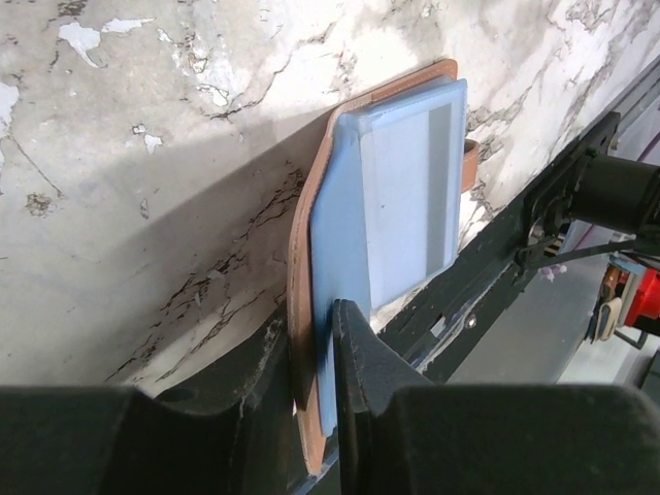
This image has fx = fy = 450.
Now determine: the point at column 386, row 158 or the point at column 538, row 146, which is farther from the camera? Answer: the point at column 538, row 146
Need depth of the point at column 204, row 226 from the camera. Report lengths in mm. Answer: ~140 mm
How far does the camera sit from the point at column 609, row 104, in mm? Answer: ~431 mm
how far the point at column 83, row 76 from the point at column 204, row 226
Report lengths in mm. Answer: ~53 mm
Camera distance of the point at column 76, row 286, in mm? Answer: ~118 mm
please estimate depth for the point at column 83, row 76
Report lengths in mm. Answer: ~102 mm
